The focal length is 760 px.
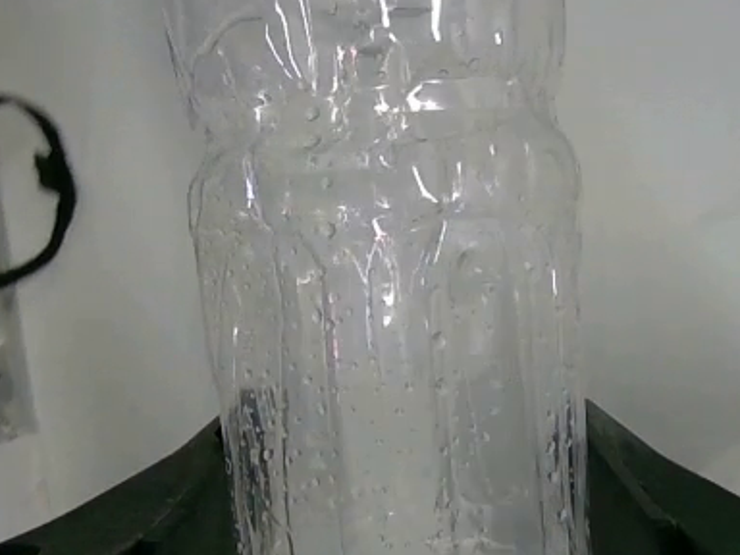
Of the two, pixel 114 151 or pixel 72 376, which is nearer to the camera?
pixel 72 376

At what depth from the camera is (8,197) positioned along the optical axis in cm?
54.3

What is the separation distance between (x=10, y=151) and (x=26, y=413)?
0.20 meters

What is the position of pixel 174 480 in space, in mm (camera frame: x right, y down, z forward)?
(-26, 27, 102)

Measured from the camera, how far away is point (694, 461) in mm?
468

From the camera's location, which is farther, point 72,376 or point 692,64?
point 692,64

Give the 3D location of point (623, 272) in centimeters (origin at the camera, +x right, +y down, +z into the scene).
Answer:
(18.0, -0.3, 52.7)

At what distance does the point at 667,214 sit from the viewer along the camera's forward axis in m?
0.55

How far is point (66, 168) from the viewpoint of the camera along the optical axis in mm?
543

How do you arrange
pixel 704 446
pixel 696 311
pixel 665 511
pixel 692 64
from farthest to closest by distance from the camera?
pixel 692 64
pixel 696 311
pixel 704 446
pixel 665 511

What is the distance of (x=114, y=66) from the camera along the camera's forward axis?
0.59 m

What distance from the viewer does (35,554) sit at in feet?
0.26

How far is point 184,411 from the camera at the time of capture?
1.578 feet

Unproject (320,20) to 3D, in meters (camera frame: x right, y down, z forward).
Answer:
(-0.008, -0.041, 0.122)

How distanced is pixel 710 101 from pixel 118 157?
0.46m

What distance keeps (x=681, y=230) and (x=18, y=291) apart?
46.0 centimetres

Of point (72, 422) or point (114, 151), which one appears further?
point (114, 151)

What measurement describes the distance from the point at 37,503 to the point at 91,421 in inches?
2.17

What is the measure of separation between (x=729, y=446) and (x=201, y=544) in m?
0.46

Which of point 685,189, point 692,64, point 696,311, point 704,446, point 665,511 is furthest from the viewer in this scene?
point 692,64

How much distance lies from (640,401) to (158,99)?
409 millimetres

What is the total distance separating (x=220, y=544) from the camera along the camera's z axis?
10.4 cm

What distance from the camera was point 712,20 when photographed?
63.1 cm
